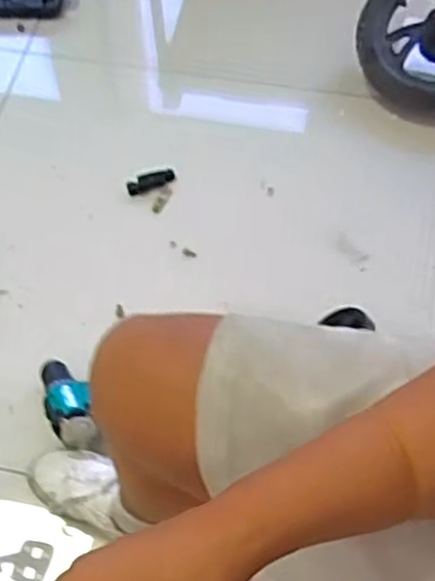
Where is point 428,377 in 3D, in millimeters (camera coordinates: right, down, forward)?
(106, 45, 370)

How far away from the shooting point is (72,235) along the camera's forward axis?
3.983 ft

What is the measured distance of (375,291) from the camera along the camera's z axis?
1167 mm

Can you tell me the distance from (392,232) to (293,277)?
0.173 metres

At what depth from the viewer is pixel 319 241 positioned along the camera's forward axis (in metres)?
1.206

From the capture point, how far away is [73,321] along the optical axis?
112.0cm

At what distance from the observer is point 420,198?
4.060 ft

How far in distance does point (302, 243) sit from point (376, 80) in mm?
324

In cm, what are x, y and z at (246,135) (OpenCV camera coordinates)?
(4.6, -25.7, 133.6)

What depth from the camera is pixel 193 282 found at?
1.170 m

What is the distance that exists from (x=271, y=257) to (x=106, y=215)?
28.1 centimetres

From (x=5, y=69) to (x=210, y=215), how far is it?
0.588 meters

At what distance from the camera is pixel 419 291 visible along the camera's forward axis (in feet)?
3.830

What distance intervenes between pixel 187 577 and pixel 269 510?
0.051 metres

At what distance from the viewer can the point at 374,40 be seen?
1.333m

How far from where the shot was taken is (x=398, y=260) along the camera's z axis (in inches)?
46.62

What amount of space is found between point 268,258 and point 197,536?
2.872 feet

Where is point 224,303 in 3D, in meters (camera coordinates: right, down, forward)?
(0.010, 0.025, 1.156)
